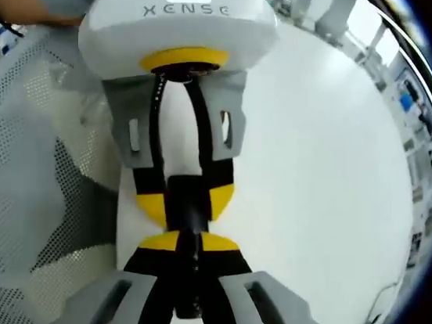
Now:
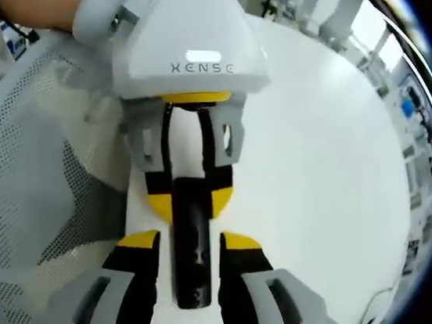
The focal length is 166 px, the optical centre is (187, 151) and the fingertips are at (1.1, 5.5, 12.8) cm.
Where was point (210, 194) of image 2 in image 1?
[208, 193]
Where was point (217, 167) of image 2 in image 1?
[215, 161]
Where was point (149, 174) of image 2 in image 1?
[137, 170]
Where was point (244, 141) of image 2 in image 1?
[245, 131]
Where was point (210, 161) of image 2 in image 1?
[208, 155]
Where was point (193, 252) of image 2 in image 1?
[192, 257]
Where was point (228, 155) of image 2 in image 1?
[228, 147]
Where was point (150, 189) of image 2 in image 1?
[139, 189]
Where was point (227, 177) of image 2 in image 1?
[227, 173]
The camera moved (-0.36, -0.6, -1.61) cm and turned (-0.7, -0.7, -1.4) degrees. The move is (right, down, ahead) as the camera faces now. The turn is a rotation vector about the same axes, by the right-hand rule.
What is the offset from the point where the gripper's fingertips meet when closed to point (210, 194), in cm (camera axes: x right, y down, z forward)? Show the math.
In image 1: (208, 193)
Lens distortion: small
Without the rotation = (208, 193) rotated by (0.7, 0.7, 1.4) degrees = (209, 191)
Disparity in y = 191 - 194 = -3 px, too small to triangulate
Estimated depth: about 14.9 cm
Right of the camera = (x - centre x) * depth / focal length = (210 - 187) * 14.9 / 166 = 2.1 cm
Down from the camera = (y - centre y) * depth / focal length = (194 - 151) * 14.9 / 166 = 3.9 cm
Offset = (right, down, depth) - fingertips = (2.1, 3.9, 14.9) - (1.1, 5.5, 12.8) = (1.0, -1.6, 2.1) cm
Would closing now pinch that exact spot? no
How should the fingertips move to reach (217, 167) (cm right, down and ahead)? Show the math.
In image 1: (215, 161)
Lens distortion: small
Without the rotation = (215, 161) rotated by (0.7, 0.7, 1.4) degrees = (217, 160)
Disparity in y = 160 - 167 = -7 px, too small to triangulate
Estimated depth: about 13.8 cm
Right of the camera = (x - centre x) * depth / focal length = (217 - 187) * 13.8 / 166 = 2.5 cm
Down from the camera = (y - centre y) * depth / focal length = (167 - 151) * 13.8 / 166 = 1.3 cm
Offset = (right, down, depth) - fingertips = (2.5, 1.3, 13.8) - (1.1, 5.5, 12.8) = (1.4, -4.2, 1.0) cm
Would closing now pinch that exact spot? no
